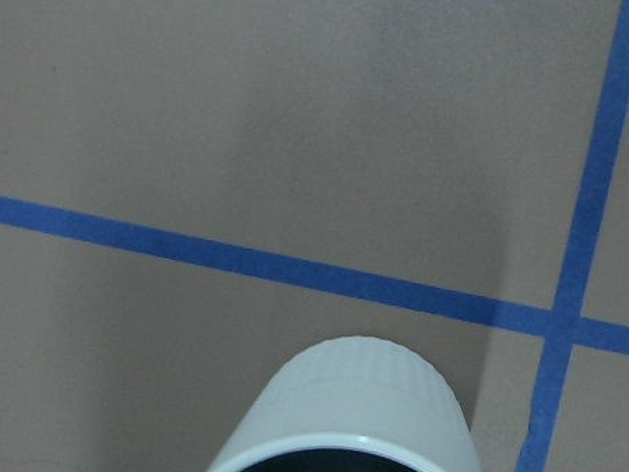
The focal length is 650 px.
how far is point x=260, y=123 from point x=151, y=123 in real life Around 3.9 centimetres
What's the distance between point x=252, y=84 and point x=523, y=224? Around 10.8 centimetres
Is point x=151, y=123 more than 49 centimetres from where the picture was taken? Nope
